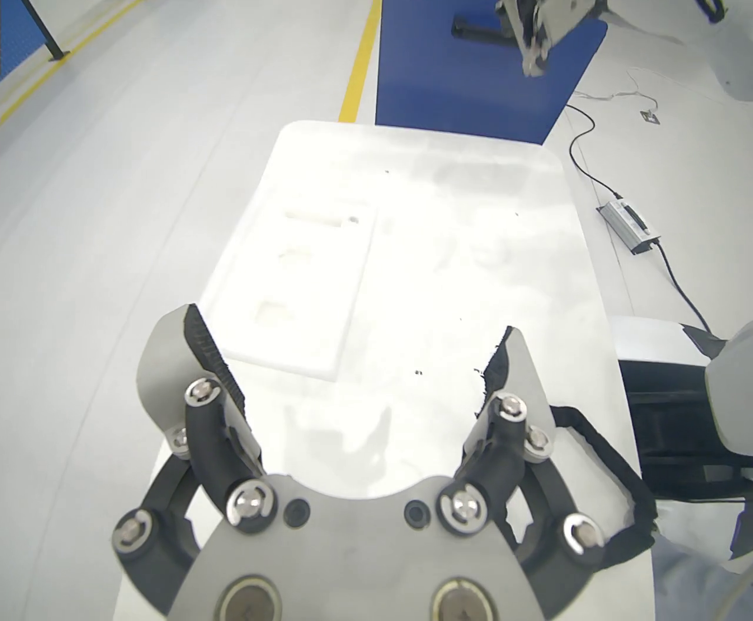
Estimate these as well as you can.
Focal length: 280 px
> Which one is farther, camera-wise: the white foam tray or the blue panel?
blue panel
> Where along the depth axis is the power brick, counting from the camera (mm)? Just the number.
1216
> Length of the power brick (longest side) (mm)? Just the number.
289
